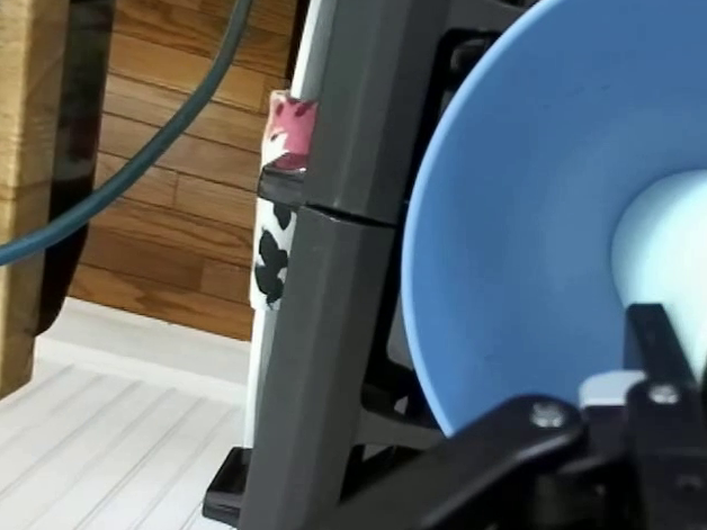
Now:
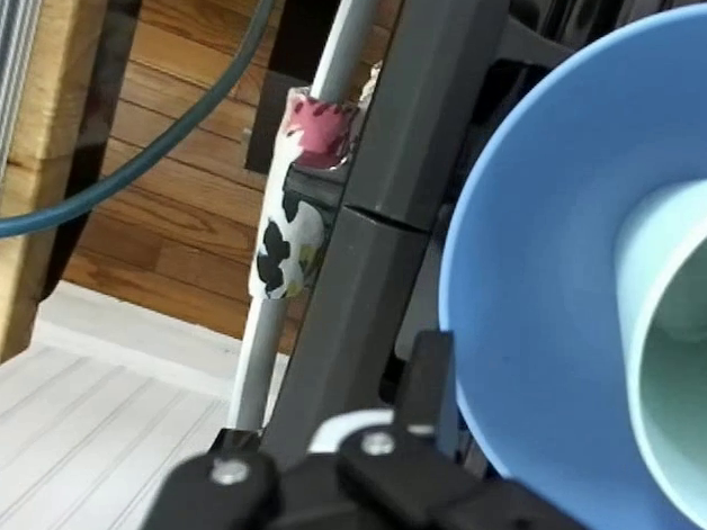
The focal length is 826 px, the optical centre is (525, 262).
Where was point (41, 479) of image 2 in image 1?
[96, 506]
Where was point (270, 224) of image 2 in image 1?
[264, 233]
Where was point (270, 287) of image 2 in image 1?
[272, 298]
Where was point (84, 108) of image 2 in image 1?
[57, 131]
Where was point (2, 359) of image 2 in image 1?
[1, 395]
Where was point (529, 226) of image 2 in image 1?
[495, 208]
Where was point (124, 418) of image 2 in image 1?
[176, 439]
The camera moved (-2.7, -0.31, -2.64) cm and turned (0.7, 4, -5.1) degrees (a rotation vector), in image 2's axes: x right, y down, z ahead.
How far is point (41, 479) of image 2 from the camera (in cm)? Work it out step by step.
Same point in image 1: (96, 506)
Lens distortion: small
With the camera's turn undone = (96, 506) rotated by (-0.7, -4, 5.1) degrees = (-4, 484)
Parallax in x = -4 - 41 = -45 px
Pixels from centre = -4 - 525 = -529 px
Depth = (focal length × move right - pixels from centre × move ahead) / parallax = (826 × (-2.7) - (-529) × (-2.64)) / (-45) = (-2230.2 - 1396.56) / (-45) = -3626.76 / (-45) = 80.6 cm
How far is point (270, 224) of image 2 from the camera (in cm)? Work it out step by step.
Same point in image 1: (264, 233)
Lens distortion: small
With the camera's turn undone = (264, 233) rotated by (-0.7, -4, 5.1) degrees = (203, 216)
Parallax in x = 203 - 270 = -67 px
Pixels from centre = 203 - 525 = -322 px
Depth = (focal length × move right - pixels from centre × move ahead) / parallax = (826 × (-2.7) - (-322) × (-2.64)) / (-67) = (-2230.2 - 850.08) / (-67) = -3080.28 / (-67) = 46.0 cm
